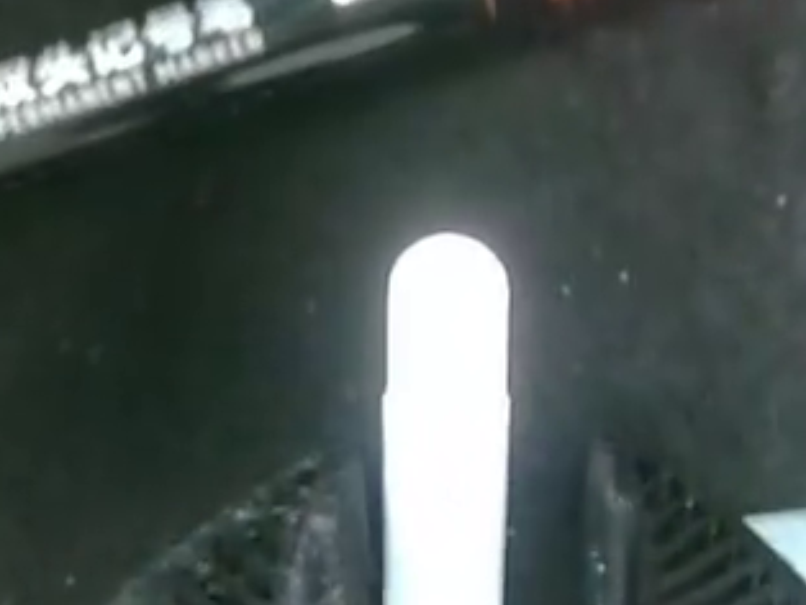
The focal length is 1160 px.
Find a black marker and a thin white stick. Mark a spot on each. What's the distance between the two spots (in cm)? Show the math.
Black marker: pixel (286, 24), depth ≈ 10.0 cm
Thin white stick: pixel (445, 396), depth ≈ 11.5 cm
Difference in the image plane ≈ 3.5 cm
Depth difference = 11.5 − 10.0 = 1.5 cm
Straight-line distance = √(difference in the image plane² + depth difference²) = √(3.5² + 1.5²) = 3.8 cm
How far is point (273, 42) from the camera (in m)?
0.100
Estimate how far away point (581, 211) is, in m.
0.114
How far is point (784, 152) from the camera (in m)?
0.113
